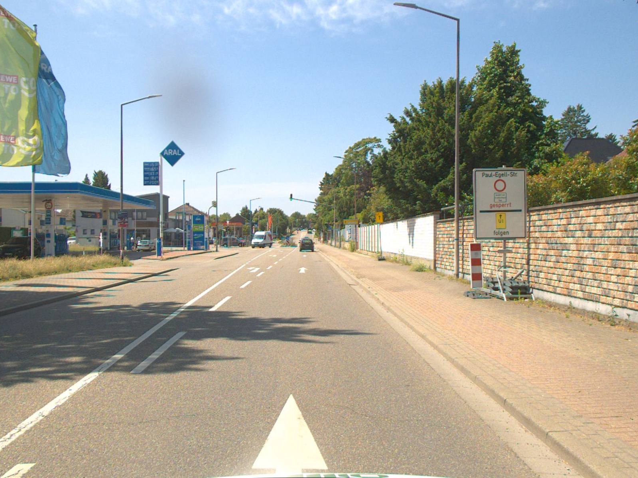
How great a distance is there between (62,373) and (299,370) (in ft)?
8.83

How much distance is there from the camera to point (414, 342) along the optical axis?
964 cm

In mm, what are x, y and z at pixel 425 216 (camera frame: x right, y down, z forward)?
(4584, -935, 27918)

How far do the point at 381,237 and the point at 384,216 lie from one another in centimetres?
149

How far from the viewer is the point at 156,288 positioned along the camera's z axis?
798 inches

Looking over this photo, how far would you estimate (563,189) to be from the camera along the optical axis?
15310 mm

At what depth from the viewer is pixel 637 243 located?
10554 millimetres

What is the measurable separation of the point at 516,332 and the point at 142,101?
2930cm

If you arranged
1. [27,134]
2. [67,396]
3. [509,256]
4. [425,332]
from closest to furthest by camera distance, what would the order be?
[67,396] → [425,332] → [509,256] → [27,134]

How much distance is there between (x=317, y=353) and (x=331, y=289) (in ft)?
35.6

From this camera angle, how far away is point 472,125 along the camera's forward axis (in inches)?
1161

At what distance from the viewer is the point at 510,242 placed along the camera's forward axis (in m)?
17.0

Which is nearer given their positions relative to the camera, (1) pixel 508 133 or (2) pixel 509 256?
(2) pixel 509 256

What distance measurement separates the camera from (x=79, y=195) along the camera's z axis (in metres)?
43.8

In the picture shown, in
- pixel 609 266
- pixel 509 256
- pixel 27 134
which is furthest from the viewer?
pixel 27 134

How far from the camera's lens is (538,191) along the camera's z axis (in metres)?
17.5

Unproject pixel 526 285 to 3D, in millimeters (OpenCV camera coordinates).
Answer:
(4697, 1006, 14688)

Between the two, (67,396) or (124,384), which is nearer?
(67,396)

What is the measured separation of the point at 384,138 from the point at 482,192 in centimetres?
1643

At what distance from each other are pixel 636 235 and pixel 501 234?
486 centimetres

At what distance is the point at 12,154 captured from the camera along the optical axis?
23.5 meters

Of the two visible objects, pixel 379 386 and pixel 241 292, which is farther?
pixel 241 292

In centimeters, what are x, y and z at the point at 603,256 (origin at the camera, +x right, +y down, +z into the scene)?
(511, 30, 1173)
